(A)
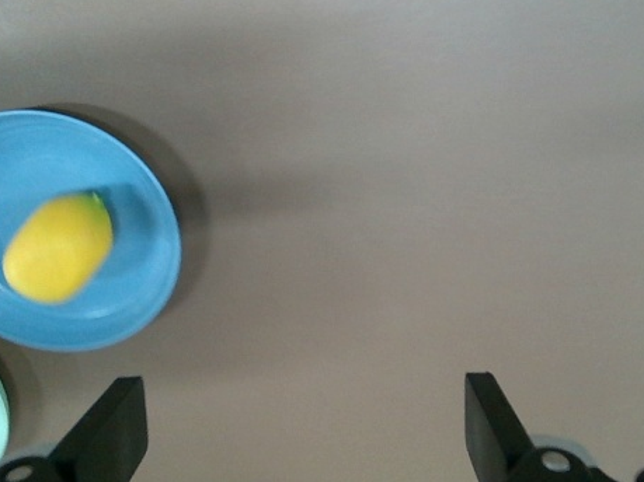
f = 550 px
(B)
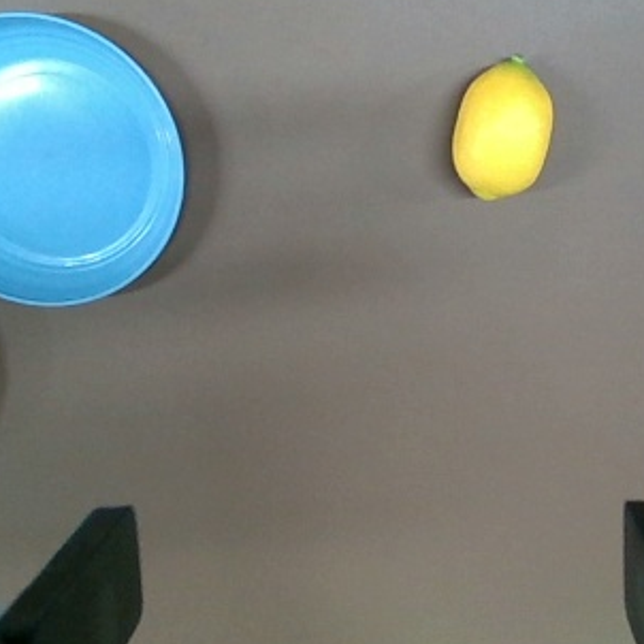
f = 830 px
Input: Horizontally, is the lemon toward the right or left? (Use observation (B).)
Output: right
